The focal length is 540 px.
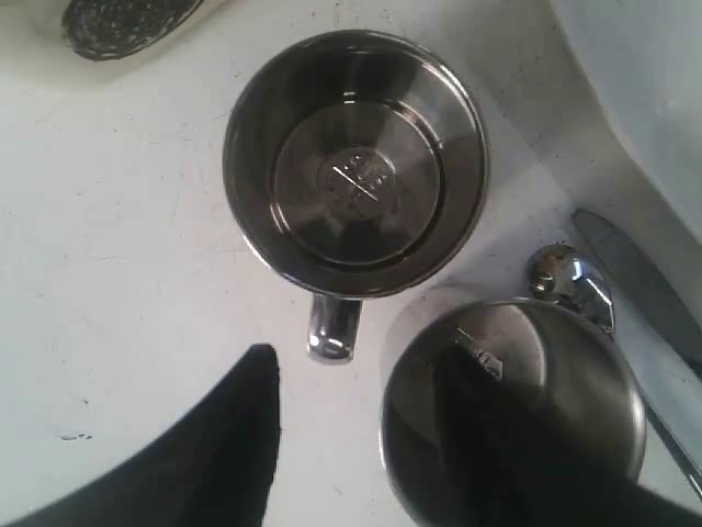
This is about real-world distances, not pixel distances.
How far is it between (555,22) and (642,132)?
0.06 meters

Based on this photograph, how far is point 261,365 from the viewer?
10.3cm

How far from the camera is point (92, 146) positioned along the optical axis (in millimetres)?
250

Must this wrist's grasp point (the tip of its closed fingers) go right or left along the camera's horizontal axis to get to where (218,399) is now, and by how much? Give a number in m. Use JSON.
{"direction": "left", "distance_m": 0.024}

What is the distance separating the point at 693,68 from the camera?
238 mm

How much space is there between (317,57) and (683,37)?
16.7cm

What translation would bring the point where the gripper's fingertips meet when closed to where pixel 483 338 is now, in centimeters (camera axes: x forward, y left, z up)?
(12.1, -5.8, -1.2)

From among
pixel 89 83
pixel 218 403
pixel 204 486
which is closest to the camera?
pixel 204 486

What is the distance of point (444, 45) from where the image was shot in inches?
9.70

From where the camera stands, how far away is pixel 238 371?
0.331 feet

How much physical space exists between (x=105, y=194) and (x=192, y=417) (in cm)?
19.2

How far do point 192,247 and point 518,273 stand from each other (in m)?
0.15

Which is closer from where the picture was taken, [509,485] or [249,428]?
[509,485]

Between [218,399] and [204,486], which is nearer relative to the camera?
[204,486]

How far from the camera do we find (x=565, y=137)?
0.801 ft

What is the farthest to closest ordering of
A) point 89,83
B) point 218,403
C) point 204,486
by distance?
point 89,83, point 218,403, point 204,486

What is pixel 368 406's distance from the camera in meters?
0.25

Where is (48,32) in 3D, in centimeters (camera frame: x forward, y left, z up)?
(16.5, 9.1, 6.3)

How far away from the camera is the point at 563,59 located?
0.24m

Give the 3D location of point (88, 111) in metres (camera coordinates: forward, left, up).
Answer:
(0.249, 0.119, 0.058)

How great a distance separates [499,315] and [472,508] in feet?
0.52

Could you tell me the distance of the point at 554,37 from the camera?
24.5 cm

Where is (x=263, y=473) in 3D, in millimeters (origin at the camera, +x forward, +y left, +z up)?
(103, 16, -44)

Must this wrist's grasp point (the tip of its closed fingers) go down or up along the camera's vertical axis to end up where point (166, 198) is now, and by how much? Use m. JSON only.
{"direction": "up", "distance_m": 0.051}

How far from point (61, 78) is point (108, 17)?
0.08m

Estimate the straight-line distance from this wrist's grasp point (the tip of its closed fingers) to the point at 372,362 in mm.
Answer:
130
